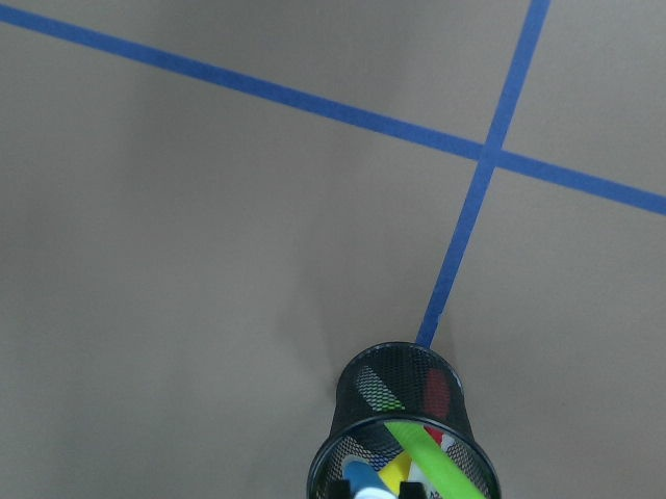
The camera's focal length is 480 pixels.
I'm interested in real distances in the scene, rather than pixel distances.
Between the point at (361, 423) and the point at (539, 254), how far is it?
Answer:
14.9 cm.
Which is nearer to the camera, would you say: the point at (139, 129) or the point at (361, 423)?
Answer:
The point at (361, 423).
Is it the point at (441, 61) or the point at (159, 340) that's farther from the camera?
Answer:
The point at (159, 340).
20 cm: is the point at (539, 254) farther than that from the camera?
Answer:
Yes.
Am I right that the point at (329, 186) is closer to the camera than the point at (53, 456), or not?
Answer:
Yes.
